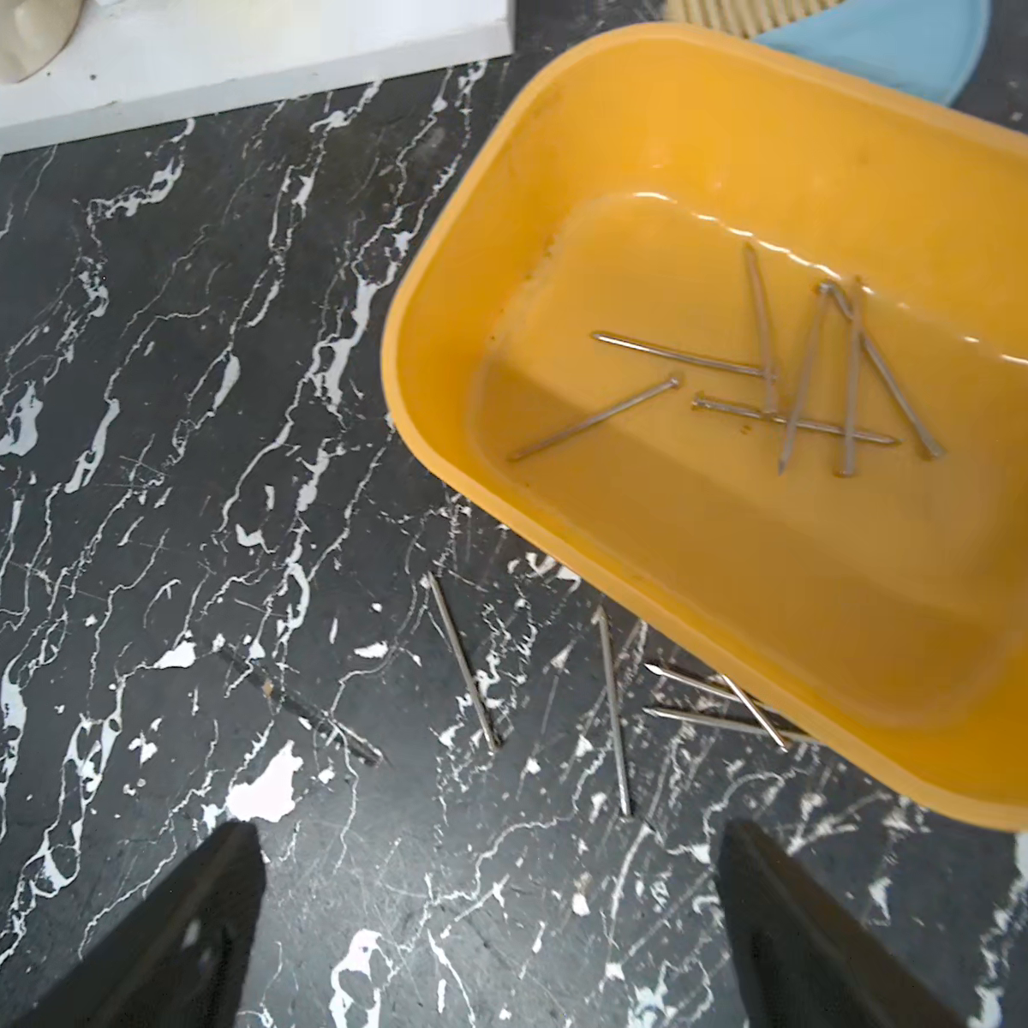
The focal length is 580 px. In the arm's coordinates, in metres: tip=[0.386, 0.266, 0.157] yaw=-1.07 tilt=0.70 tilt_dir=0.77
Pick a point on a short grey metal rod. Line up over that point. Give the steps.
Short grey metal rod: pixel (675, 379)
Spot straight below the gripper: (568, 734)
Offset right in the picture ~ 0.047 m
Offset up in the picture ~ 0.132 m
Picture right, in the arm's axes = (cos(yaw), sin(yaw)) = (cos(-1.07), sin(-1.07)) = (0.480, -0.877)
Picture up, in the arm's axes = (-sin(yaw), cos(yaw)) = (0.877, 0.480)
Move = offset right * picture right + offset up * picture up = 0.047 * (0.480, -0.877) + 0.132 * (0.877, 0.480) = (0.138, 0.022) m
Target = tip + move = (0.386, 0.266) + (0.138, 0.022) = (0.524, 0.288) m
Distance to move = sqrt(0.138**2 + 0.022**2) = 0.140 m
Lined up before moving (within 0.02 m)? 0.140 >= 0.02, so no
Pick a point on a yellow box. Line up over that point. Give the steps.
Yellow box: pixel (1012, 615)
Spot straight below the gripper: (568, 734)
Offset right in the picture ~ 0.152 m
Offset up in the picture ~ 0.042 m
Picture right, in the arm's axes = (cos(yaw), sin(yaw)) = (cos(-1.07), sin(-1.07)) = (0.480, -0.877)
Picture up, in the arm's axes = (-sin(yaw), cos(yaw)) = (0.877, 0.480)
Move = offset right * picture right + offset up * picture up = 0.152 * (0.480, -0.877) + 0.042 * (0.877, 0.480) = (0.110, -0.113) m
Target = tip + move = (0.386, 0.266) + (0.110, -0.113) = (0.496, 0.153) m
Distance to move = sqrt(0.110**2 + (-0.113)**2) = 0.158 m
Lined up before moving (within 0.02 m)? 0.158 >= 0.02, so no
